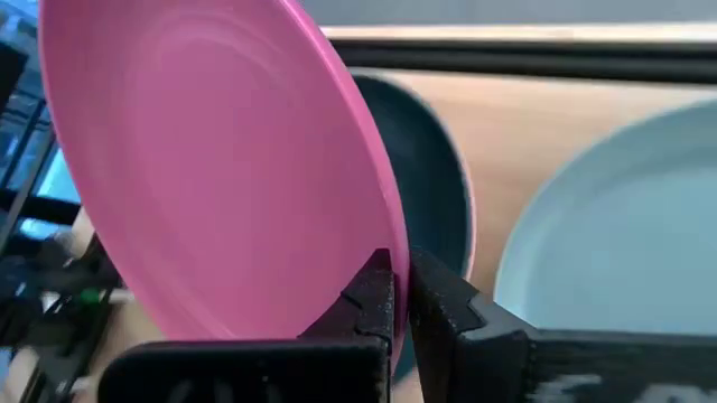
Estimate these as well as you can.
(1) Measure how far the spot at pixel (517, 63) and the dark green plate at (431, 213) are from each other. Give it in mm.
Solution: That's roughly 109 mm.
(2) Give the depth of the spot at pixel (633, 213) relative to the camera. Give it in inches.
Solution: About 6.2 in from the camera.
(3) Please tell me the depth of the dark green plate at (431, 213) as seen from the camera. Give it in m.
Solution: The depth is 0.201 m.
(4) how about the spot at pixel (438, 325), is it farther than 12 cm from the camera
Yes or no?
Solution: no
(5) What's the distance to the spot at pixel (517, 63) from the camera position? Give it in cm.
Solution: Roughly 22.2 cm.
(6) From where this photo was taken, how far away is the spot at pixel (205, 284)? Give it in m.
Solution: Roughly 0.172 m.
